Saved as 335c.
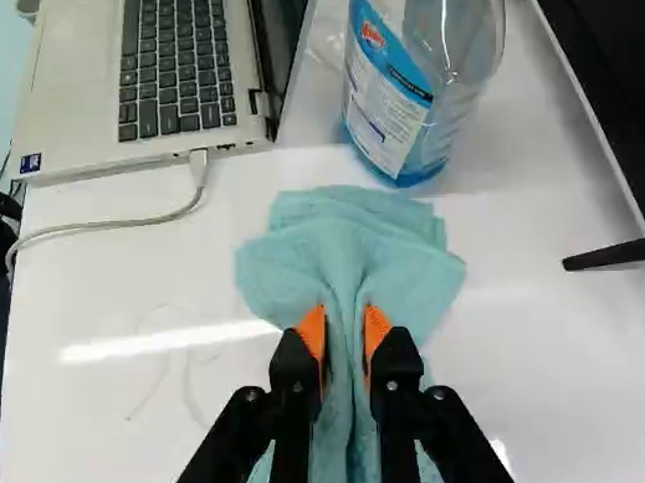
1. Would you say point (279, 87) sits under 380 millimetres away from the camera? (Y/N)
Y
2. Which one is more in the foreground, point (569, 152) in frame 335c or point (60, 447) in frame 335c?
point (60, 447) in frame 335c
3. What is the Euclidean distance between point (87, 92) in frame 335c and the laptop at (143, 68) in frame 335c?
55 millimetres
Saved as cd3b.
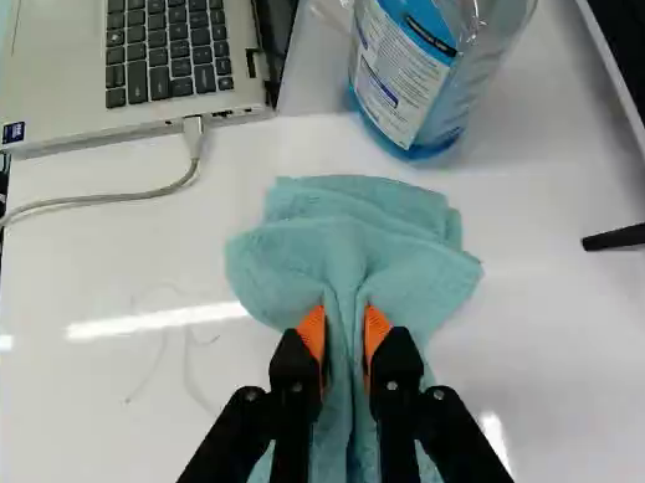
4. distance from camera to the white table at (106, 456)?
188 millimetres
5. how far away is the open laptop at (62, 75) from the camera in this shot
266 millimetres
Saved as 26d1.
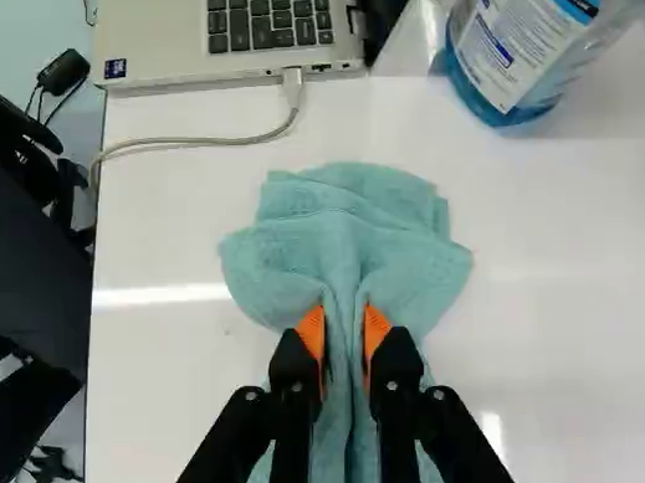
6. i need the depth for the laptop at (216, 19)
267 millimetres
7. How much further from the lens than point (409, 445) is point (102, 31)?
173 millimetres
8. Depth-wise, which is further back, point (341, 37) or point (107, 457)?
point (341, 37)
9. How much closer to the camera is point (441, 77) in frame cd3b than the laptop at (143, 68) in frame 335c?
139 millimetres
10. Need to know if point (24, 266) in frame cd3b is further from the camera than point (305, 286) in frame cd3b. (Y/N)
Y
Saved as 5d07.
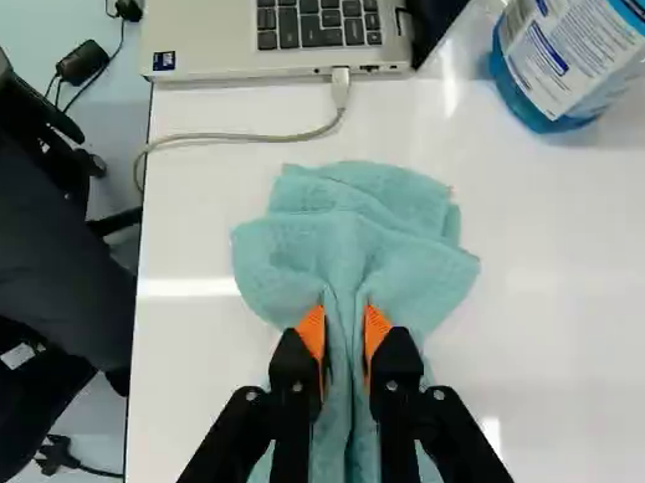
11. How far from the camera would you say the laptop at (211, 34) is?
265 millimetres
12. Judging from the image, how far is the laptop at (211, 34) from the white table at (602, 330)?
386 millimetres
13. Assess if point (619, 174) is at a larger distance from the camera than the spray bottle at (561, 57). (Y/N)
Y
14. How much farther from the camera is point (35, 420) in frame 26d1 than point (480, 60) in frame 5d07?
280 millimetres
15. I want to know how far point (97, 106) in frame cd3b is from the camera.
256 millimetres
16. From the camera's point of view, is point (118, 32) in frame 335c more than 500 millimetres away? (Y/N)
N
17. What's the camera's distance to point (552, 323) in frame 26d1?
203 millimetres
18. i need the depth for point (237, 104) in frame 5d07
260 millimetres
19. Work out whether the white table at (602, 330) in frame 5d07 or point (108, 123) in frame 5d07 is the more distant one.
point (108, 123) in frame 5d07
